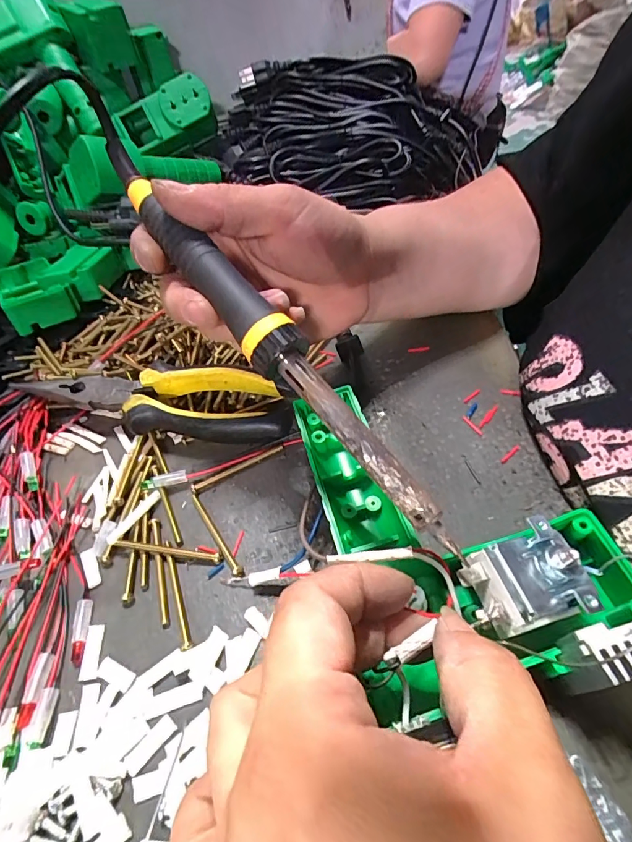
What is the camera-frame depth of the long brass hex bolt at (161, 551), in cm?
21.3
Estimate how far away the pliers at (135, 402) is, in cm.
26.4
